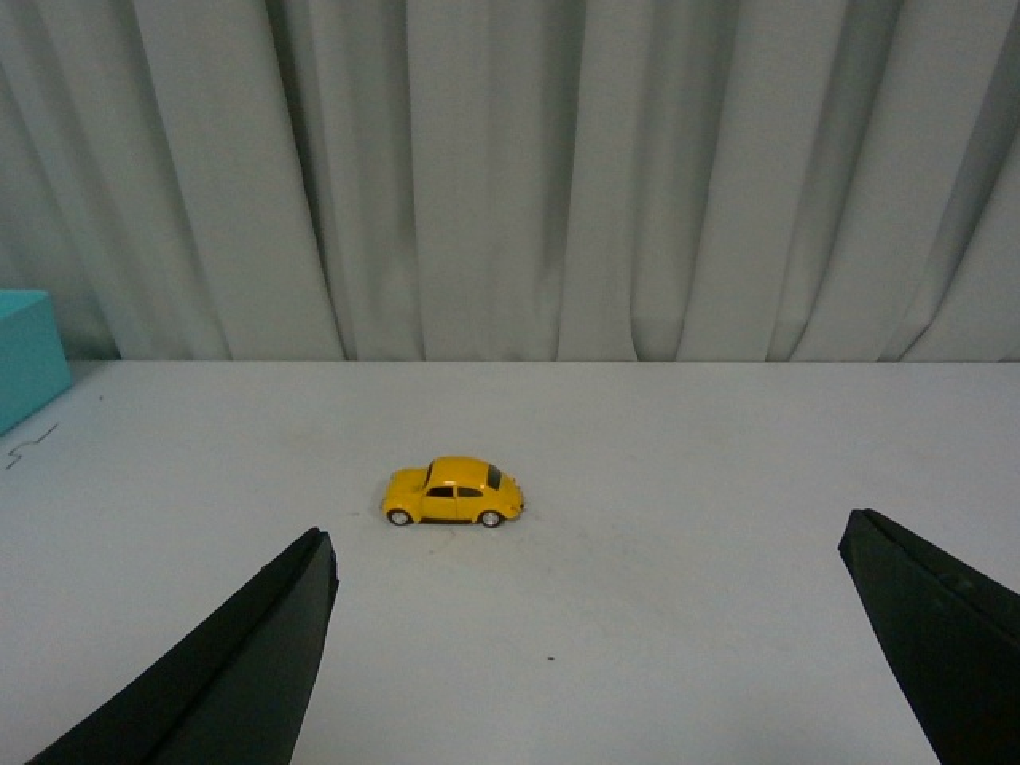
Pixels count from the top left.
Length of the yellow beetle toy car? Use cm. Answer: approx. 9.6 cm
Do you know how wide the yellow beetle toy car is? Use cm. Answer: approx. 4.6 cm
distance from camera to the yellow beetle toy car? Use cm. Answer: approx. 43.8 cm
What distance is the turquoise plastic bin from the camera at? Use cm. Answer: approx. 59.2 cm
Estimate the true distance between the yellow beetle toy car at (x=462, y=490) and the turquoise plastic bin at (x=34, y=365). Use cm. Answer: approx. 45.4 cm
